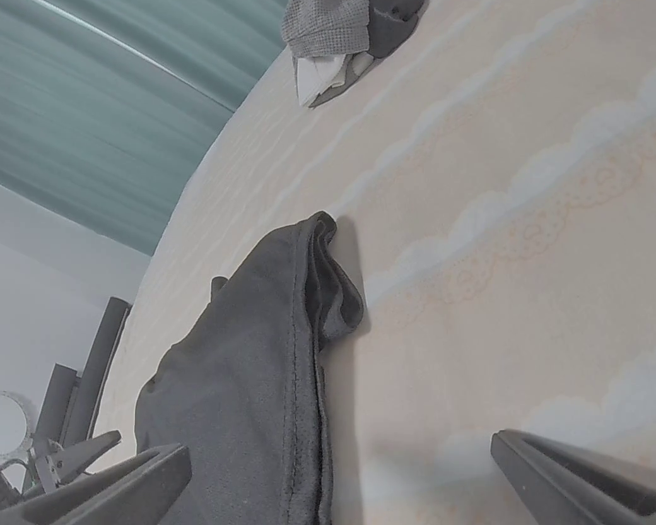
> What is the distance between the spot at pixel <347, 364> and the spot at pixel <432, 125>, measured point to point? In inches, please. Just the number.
5.0
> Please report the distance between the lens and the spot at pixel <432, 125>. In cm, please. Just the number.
16.1
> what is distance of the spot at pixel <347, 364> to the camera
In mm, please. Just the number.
135
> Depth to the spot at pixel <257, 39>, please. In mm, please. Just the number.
1343
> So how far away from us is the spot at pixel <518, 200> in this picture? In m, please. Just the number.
0.103
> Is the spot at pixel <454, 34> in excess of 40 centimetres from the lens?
No.
